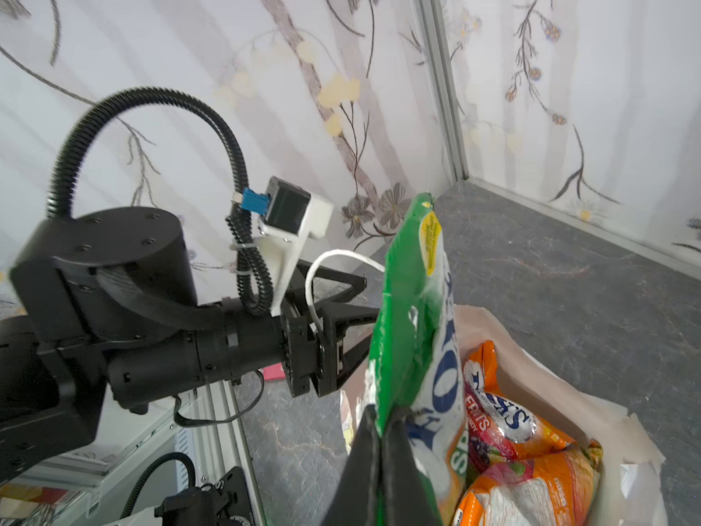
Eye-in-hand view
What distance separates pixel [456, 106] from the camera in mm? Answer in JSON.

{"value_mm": 649}

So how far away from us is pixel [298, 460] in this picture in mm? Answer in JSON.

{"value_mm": 507}

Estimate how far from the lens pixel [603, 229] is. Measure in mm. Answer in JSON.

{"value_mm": 514}

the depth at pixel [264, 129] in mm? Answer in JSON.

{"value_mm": 526}

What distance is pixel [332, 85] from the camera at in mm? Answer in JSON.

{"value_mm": 541}

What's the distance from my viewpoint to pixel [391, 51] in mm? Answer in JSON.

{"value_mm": 555}

